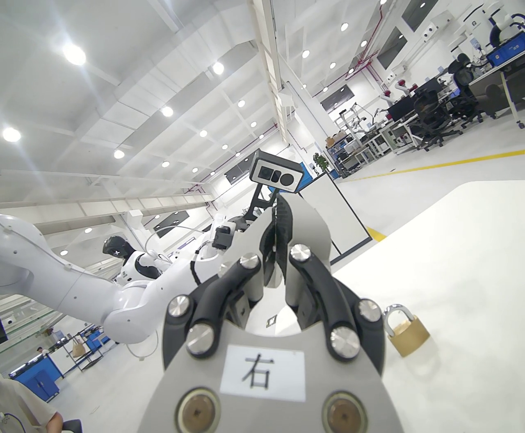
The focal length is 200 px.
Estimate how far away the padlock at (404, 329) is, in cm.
24.3
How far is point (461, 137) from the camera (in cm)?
309.7
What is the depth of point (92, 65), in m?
2.25
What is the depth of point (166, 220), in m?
6.02
